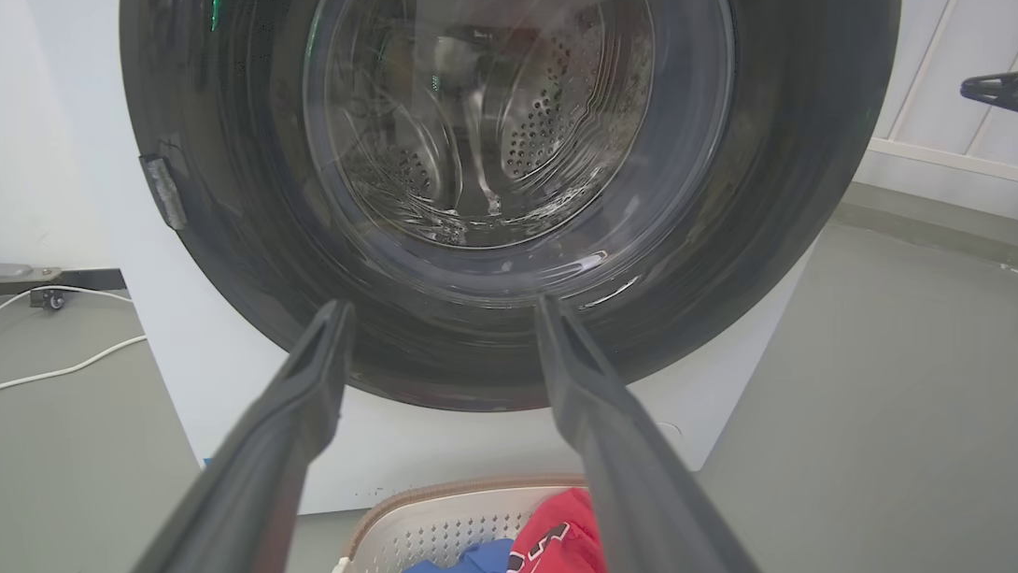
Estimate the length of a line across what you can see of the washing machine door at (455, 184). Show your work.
Physical span ≈ 48.8 cm
Edge pixels: (148, 184), (847, 184)
Span in pixels = 847 - 148 = 699 px
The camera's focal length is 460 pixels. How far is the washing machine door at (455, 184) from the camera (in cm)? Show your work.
Distance from the camera = focal length * physical span / span in pixels = 460 * 48.8 / 699 = 32.1 cm
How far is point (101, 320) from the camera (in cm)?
91.0
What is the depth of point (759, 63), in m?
0.30
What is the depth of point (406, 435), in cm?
49.1
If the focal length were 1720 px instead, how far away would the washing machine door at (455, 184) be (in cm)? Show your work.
Distance from the camera = focal length * physical span / span in pixels = 1720 * 48.8 / 699 = 120.1 cm
